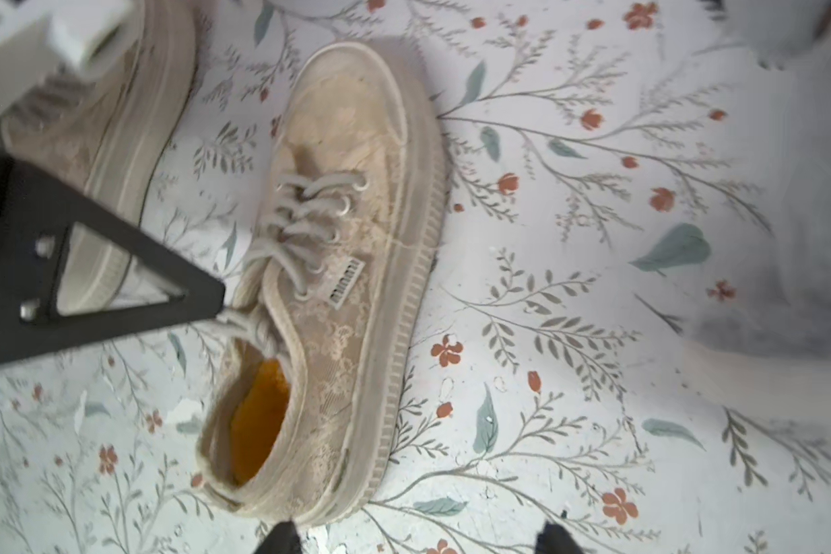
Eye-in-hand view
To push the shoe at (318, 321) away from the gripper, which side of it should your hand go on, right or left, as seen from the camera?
Right
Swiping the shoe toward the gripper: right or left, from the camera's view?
Right
